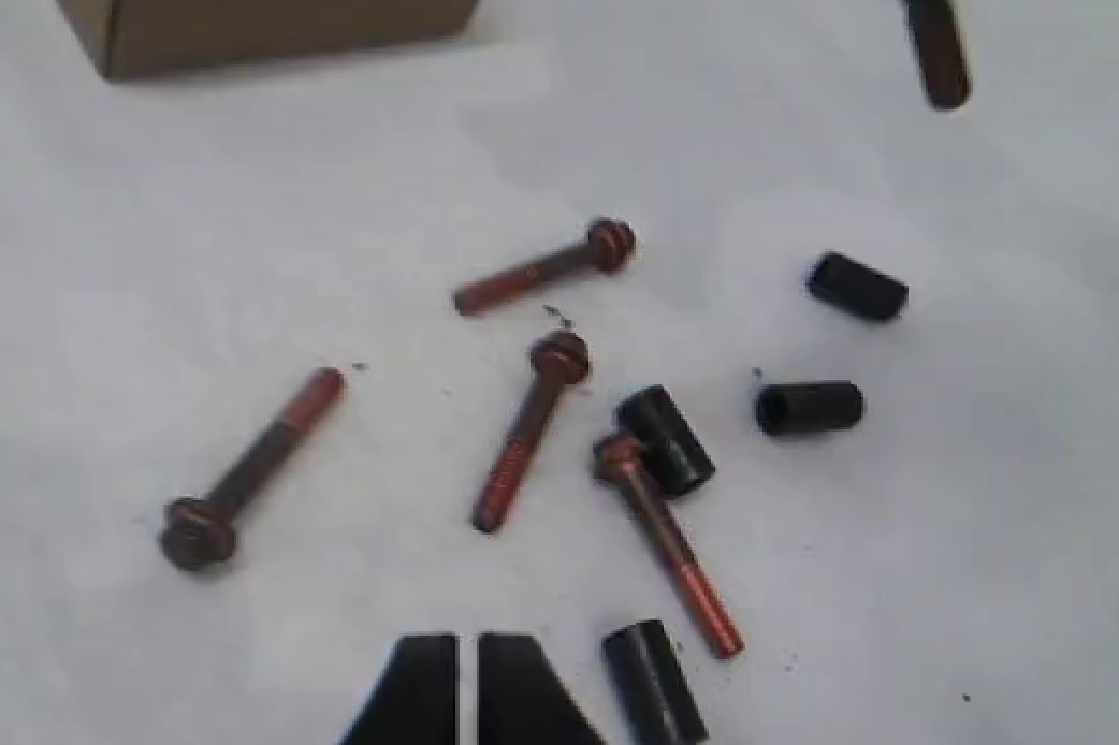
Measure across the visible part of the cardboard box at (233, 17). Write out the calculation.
Real size ≈ 14.8 cm
Edge pixels: (67, 17), (471, 17)
Size in the image = 471 − 67 = 404 px
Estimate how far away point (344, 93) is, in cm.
38.3
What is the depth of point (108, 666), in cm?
24.7
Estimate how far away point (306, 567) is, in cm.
27.8
